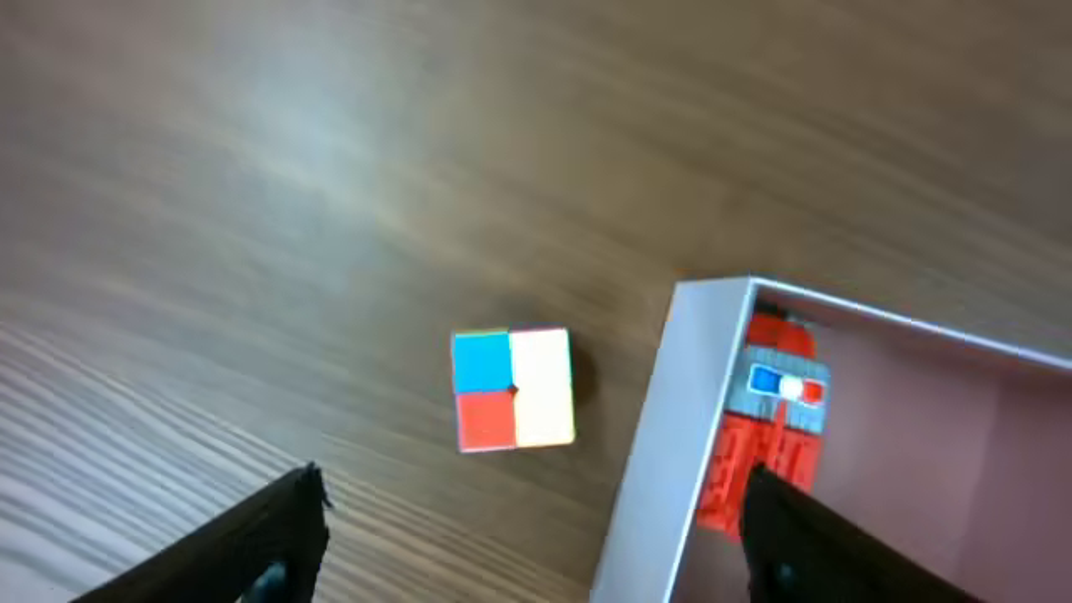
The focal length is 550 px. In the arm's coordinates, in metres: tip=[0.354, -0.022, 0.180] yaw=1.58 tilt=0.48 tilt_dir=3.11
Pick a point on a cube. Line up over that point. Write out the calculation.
Cube: pixel (511, 362)
Spot straight below the gripper: (527, 385)
Gap right in the picture ≈ -0.008 m
Gap up in the picture ≈ 0.010 m
Picture right, in the arm's axes = (cos(yaw), sin(yaw)) = (cos(1.58), sin(1.58)) = (-0.009, 1.000)
Picture up, in the arm's axes = (-sin(yaw), cos(yaw)) = (-1.000, -0.009)
Move = gap right × picture right + gap up × picture up = -0.008 × (-0.009, 1.000) + 0.010 × (-1.000, -0.009) = (-0.010, -0.008) m
Goal = tip + move = (0.354, -0.022) + (-0.010, -0.008) = (0.344, -0.030) m
Distance to move = √((-0.010)² + (-0.008)²) = 0.013 m
Lined up before moving (within 0.02 m)? 0.013 < 0.02, so yes
